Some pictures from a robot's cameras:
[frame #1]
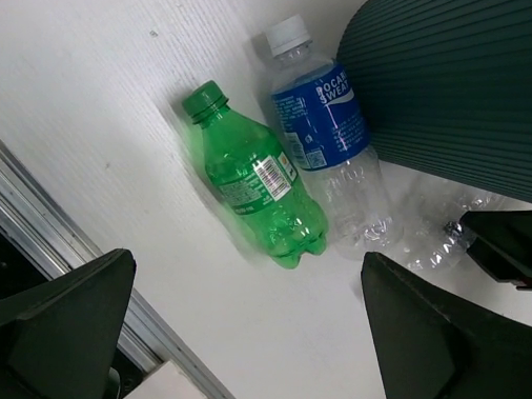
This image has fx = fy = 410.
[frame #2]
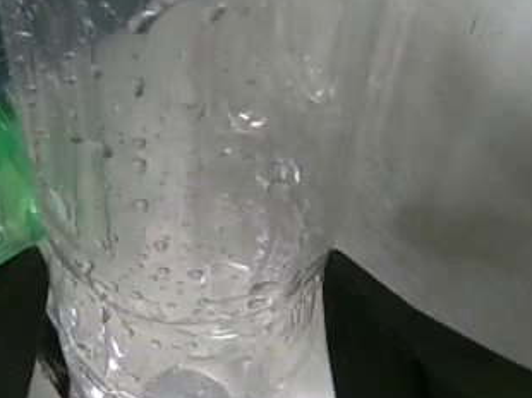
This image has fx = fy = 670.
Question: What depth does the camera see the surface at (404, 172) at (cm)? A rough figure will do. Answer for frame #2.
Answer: Approximately 14 centimeters

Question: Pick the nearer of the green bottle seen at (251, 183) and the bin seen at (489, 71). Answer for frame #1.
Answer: The bin

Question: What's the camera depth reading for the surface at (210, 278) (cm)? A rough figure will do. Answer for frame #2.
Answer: Approximately 13 centimeters

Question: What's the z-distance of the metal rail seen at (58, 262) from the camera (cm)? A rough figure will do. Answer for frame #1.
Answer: Approximately 31 centimeters

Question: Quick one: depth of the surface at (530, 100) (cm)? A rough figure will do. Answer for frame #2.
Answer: Approximately 11 centimeters

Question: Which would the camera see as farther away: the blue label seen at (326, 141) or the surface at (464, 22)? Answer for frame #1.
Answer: The blue label seen at (326, 141)

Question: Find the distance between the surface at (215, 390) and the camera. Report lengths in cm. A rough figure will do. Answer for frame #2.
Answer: Approximately 16 centimeters

